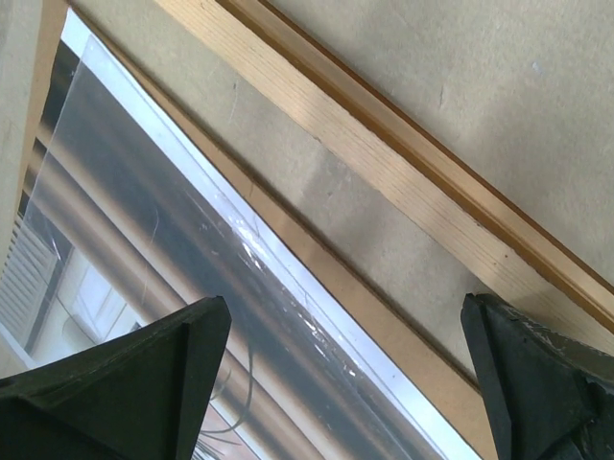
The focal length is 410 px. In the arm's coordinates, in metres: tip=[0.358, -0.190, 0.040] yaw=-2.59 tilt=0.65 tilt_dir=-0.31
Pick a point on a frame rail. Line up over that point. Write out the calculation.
Frame rail: at (418, 172)
Going straight down, the gripper lands at: (373, 279)
Error right in the image ≈ 0.018 m
Error up in the image ≈ 0.046 m
Image right, in the arm's axes = (cos(yaw), sin(yaw)) = (cos(-2.59), sin(-2.59)) = (-0.852, -0.524)
Image up, in the arm's axes = (-sin(yaw), cos(yaw)) = (0.524, -0.852)
Move = error right × image right + error up × image up = 0.018 × (-0.852, -0.524) + 0.046 × (0.524, -0.852) = (0.009, -0.049) m
New position = tip + move = (0.358, -0.190) + (0.009, -0.049) = (0.367, -0.239) m
Distance to move = √(0.009² + (-0.049)²) = 0.050 m
Lined up to begin with (within 0.02 m)? 0.050 ≥ 0.02, so no
